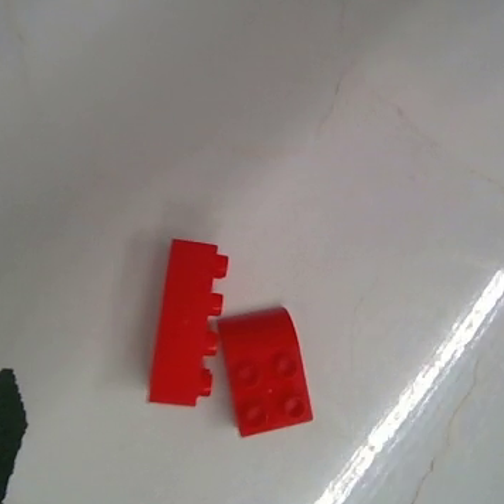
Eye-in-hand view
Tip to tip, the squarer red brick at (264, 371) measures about 5.0 centimeters.
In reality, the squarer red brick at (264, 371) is 3.2 centimeters wide.
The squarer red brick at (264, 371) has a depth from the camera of 23.0 centimeters.
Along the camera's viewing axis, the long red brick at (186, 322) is 21.9 centimeters out.
